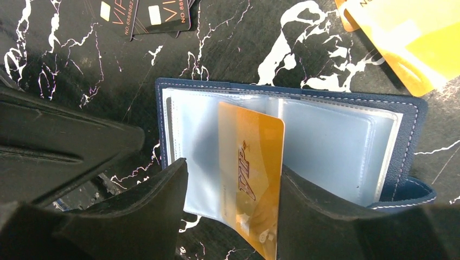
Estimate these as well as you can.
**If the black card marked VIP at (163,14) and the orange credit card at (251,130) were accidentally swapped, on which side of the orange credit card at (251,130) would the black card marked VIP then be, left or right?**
Right.

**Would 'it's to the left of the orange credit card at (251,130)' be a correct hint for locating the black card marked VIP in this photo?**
Yes.

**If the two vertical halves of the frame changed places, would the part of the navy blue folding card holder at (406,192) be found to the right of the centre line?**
No.

